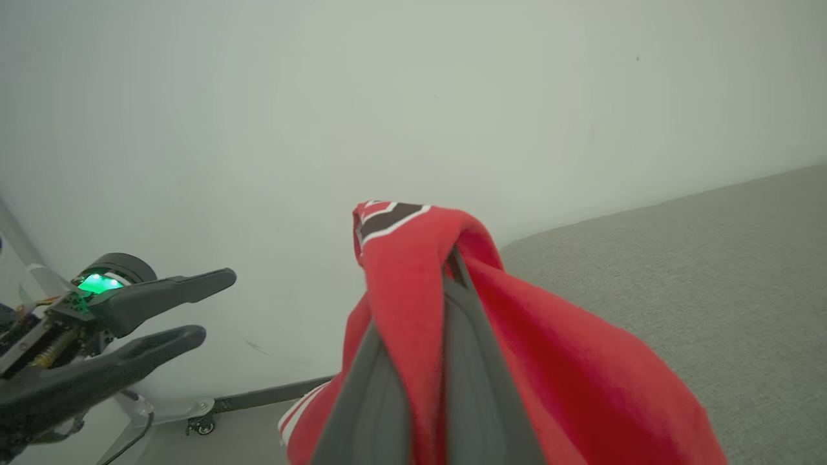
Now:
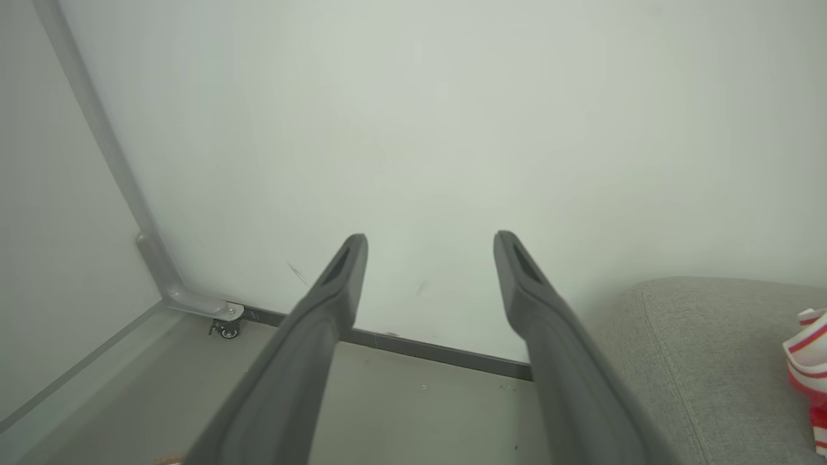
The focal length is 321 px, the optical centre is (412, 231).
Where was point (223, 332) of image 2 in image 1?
[200, 428]
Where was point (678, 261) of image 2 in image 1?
[516, 235]
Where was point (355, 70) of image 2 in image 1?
[261, 177]
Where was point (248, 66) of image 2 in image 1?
[178, 194]
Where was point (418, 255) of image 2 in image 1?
[350, 293]
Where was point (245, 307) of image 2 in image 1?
[215, 399]
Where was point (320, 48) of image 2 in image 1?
[232, 169]
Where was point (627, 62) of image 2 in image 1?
[429, 131]
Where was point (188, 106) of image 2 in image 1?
[130, 237]
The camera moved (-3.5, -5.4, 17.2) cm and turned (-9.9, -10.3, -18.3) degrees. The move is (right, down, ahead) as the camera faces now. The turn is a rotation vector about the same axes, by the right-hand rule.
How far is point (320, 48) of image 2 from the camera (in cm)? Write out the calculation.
In image 1: (232, 169)
Lens distortion: small
With the camera's turn undone = (232, 169) rotated by (9.9, 10.3, 18.3) degrees = (328, 72)
Disparity in y = 72 - 48 = 24 px
Pixels from centre = 72 - 231 = -159 px
Depth = (focal length × move down - pixels from centre × move ahead) / disparity = (321 × (-5.4) - (-159) × 17.2) / 24 = (-1733.4 - (-2734.8)) / 24 = 1001.4 / 24 = 41.7 cm
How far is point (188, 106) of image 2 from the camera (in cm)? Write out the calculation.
In image 1: (130, 237)
Lens distortion: too large to triangulate
Depth ≈ 51.6 cm
